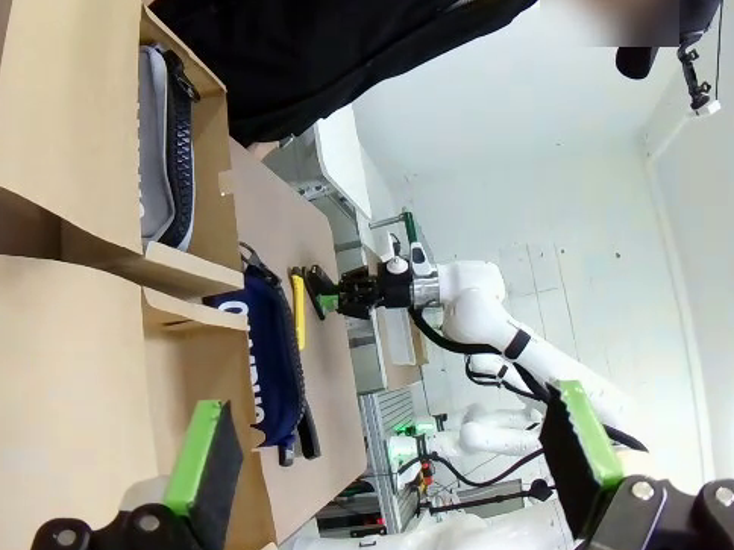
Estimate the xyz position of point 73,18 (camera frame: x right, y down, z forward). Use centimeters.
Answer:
(-18.9, -16.4, 29.1)

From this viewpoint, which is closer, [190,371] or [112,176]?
[112,176]

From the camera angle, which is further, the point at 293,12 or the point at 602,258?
the point at 602,258

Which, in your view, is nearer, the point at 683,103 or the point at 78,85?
the point at 78,85

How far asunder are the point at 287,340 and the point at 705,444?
10.886ft

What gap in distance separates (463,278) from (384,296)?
0.153 metres

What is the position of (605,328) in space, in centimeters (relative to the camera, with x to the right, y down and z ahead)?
(149.3, 33.7, 321.3)

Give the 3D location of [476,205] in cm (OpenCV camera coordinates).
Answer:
(71.9, -45.5, 353.0)

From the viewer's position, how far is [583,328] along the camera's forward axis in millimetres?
3241

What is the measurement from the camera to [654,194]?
3360 mm

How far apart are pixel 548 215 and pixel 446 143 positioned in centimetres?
81.9

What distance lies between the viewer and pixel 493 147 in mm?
3415

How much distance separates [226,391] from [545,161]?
3.388 meters

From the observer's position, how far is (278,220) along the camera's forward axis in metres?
0.953

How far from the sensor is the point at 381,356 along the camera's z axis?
194.6cm

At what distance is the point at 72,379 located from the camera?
11.22 inches

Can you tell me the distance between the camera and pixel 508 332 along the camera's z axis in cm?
99.4

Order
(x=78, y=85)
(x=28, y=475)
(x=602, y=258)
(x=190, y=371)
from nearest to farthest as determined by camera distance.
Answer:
1. (x=28, y=475)
2. (x=78, y=85)
3. (x=190, y=371)
4. (x=602, y=258)

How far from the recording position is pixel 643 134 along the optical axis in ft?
11.030

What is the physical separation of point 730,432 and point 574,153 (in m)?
2.085

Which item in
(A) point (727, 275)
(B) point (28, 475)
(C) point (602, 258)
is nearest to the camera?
(B) point (28, 475)

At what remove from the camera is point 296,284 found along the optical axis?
3.158 feet

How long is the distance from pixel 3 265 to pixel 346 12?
1.759ft
